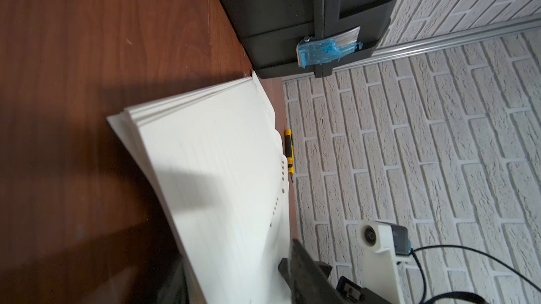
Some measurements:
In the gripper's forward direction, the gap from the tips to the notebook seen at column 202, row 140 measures 4.3 cm.
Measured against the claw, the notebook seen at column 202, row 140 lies left.
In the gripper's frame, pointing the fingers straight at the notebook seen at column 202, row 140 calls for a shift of 2.2 cm to the left and 2.7 cm up.
